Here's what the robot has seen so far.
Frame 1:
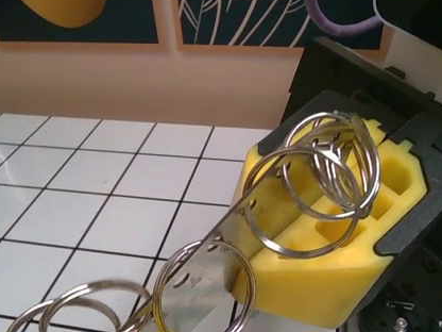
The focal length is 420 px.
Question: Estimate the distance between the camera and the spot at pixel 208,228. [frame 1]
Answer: 51 centimeters

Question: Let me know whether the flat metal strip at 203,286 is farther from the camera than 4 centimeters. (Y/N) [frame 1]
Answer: Y

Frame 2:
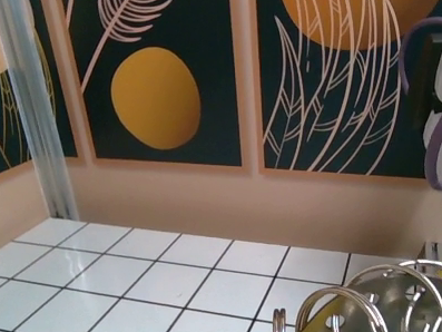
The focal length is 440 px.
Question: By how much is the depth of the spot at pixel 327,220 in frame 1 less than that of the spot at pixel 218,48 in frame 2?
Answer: 62 centimeters

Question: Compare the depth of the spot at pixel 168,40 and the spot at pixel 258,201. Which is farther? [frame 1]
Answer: The spot at pixel 168,40

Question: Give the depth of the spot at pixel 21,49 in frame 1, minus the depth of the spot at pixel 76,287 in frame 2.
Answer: 11 centimeters

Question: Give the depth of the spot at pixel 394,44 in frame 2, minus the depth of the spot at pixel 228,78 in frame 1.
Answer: -10 centimeters

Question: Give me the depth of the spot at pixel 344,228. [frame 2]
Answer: 74 centimeters

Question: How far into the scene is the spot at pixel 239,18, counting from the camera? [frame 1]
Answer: 66 centimeters

